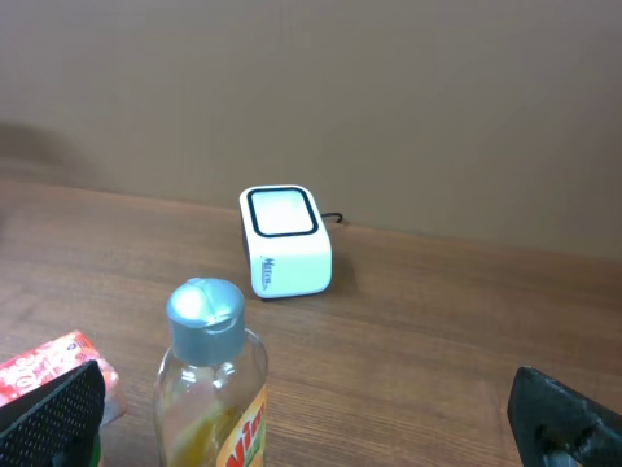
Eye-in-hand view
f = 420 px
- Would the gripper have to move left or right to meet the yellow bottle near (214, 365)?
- Left
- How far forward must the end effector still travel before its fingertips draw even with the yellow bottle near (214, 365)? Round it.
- 0.06 m
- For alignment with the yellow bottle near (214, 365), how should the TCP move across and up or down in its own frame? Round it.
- 0.04 m to the left; 0.05 m down
